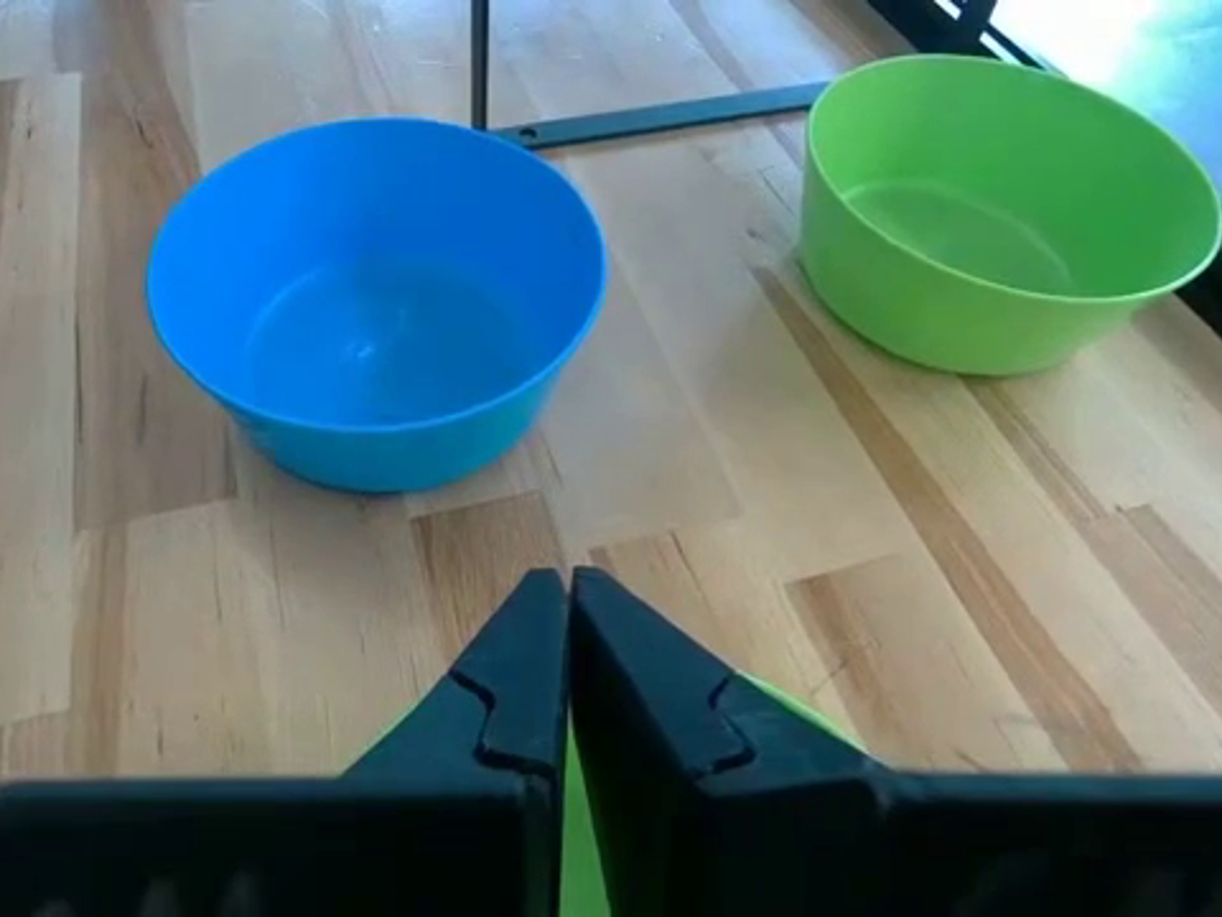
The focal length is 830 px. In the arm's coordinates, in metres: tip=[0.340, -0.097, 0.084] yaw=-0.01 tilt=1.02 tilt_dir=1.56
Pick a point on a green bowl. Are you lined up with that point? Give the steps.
Green bowl: at (1011, 174)
Spot straight below the gripper: (539, 809)
Gap right in the image: about 0.174 m
Gap up in the image: about 0.211 m
Image right, in the arm's axes = (cos(yaw), sin(yaw)) = (cos(-0.01), sin(-0.01)) = (1.000, -0.010)
Image up, in the arm's axes = (-sin(yaw), cos(yaw)) = (0.010, 1.000)
Move = gap right * image right + gap up * image up = 0.174 * (1.000, -0.010) + 0.211 * (0.010, 1.000) = (0.176, 0.209) m
Goal = tip + move = (0.340, -0.097) + (0.176, 0.209) = (0.516, 0.112) m
Distance to move = sqrt(0.176^2 + 0.209^2) = 0.273 m
Lined up (within 0.02 m)? 0.273 >= 0.02, so no
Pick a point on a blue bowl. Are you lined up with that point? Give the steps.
Blue bowl: at (372, 294)
Spot straight below the gripper: (539, 809)
Gap right in the image: about -0.052 m
Gap up in the image: about 0.156 m
Image right, in the arm's axes = (cos(yaw), sin(yaw)) = (cos(-0.01), sin(-0.01)) = (1.000, -0.010)
Image up, in the arm's axes = (-sin(yaw), cos(yaw)) = (0.010, 1.000)
Move = gap right * image right + gap up * image up = -0.052 * (1.000, -0.010) + 0.156 * (0.010, 1.000) = (-0.050, 0.157) m
Goal = tip + move = (0.340, -0.097) + (-0.050, 0.157) = (0.290, 0.060) m
Distance to move = sqrt((-0.050)^2 + 0.157^2) = 0.165 m
Lined up (within 0.02 m)? 0.165 >= 0.02, so no
